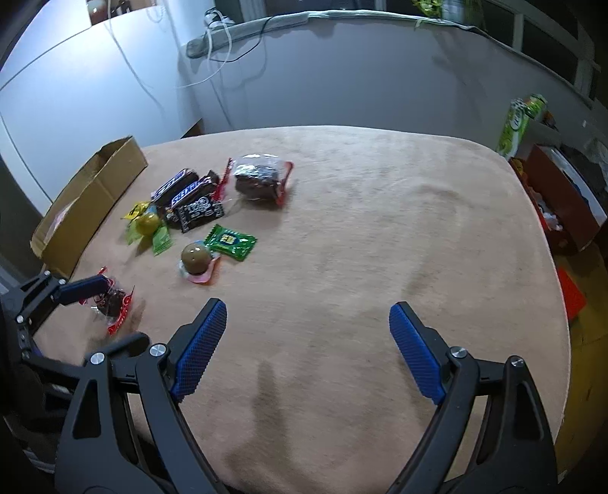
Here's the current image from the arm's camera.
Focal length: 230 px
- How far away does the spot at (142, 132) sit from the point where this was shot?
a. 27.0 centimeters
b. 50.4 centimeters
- b.
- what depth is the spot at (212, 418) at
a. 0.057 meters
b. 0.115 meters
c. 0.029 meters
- b.
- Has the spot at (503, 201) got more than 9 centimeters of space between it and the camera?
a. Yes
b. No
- a.
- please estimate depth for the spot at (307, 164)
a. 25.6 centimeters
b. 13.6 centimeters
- a.
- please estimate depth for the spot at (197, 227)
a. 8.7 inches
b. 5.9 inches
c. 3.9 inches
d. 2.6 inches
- a.
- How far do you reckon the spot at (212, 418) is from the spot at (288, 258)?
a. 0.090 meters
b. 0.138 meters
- b.
